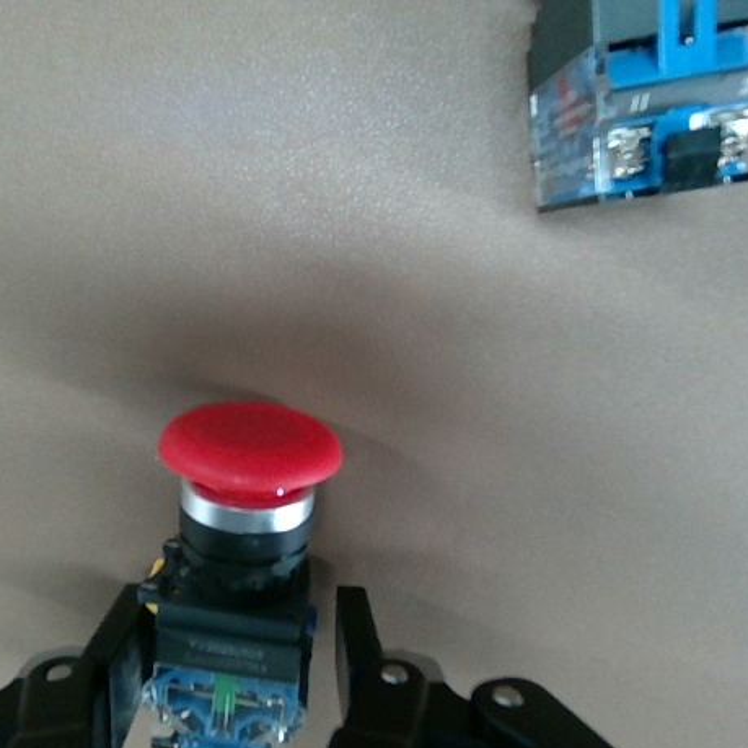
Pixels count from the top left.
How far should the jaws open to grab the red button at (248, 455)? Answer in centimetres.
The red button at (248, 455) is approximately 3.8 cm in width.
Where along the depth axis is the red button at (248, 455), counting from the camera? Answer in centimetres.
The red button at (248, 455) appears at a camera distance of 12.8 cm.
